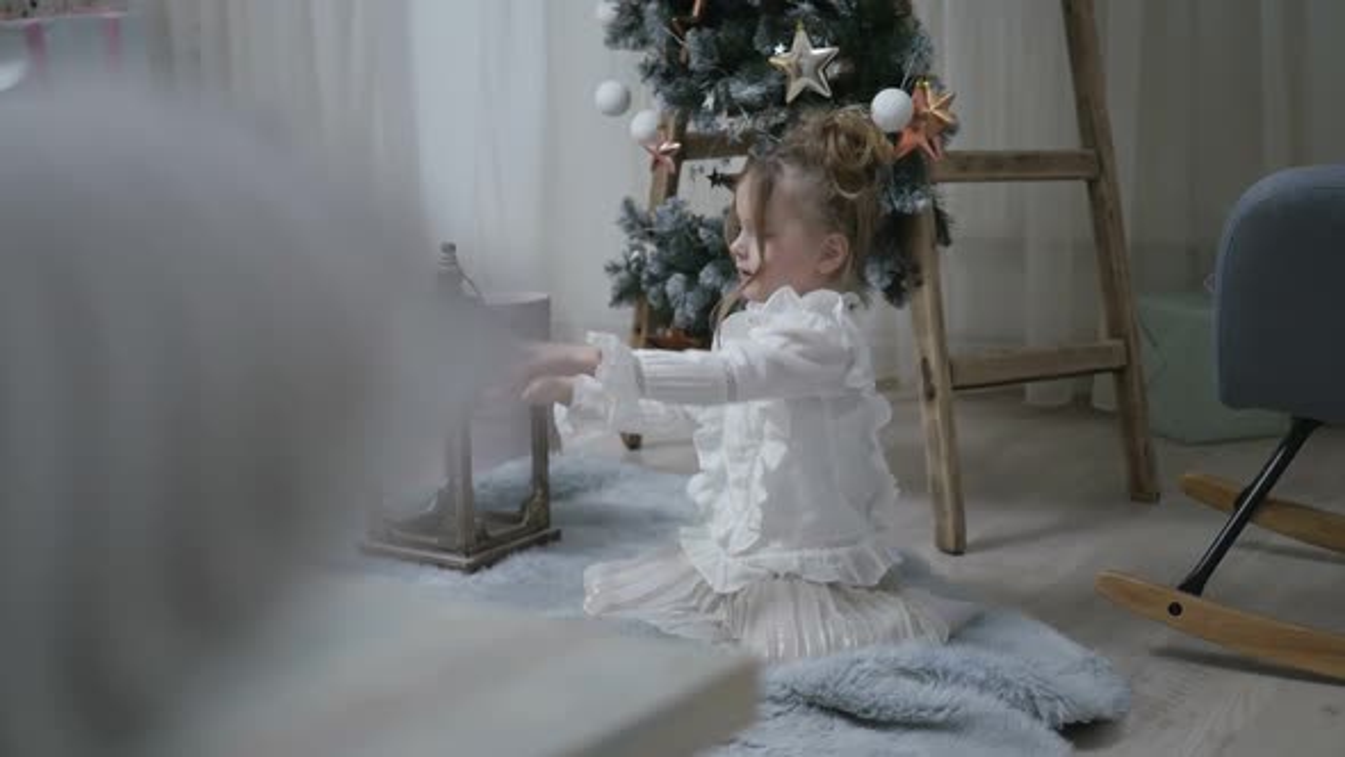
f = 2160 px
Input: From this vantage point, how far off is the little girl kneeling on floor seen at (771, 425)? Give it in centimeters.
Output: 264.4
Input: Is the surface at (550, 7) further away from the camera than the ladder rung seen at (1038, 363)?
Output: yes
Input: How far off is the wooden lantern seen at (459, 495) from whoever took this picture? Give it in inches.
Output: 112.5
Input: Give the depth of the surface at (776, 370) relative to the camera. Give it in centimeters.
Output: 255.5
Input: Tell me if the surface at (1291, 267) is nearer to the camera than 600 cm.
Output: yes
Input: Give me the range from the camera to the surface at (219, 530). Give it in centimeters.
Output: 132.2
